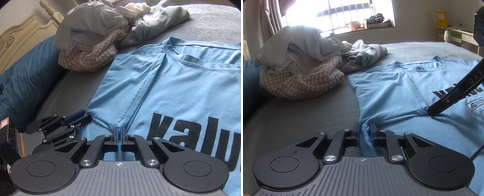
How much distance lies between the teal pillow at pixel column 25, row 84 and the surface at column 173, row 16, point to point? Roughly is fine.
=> Approx. 74cm
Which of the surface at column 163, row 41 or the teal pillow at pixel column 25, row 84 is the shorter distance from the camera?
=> The surface at column 163, row 41
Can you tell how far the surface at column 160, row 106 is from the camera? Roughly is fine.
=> Approx. 16cm
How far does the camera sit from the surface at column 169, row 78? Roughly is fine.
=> Approx. 18cm
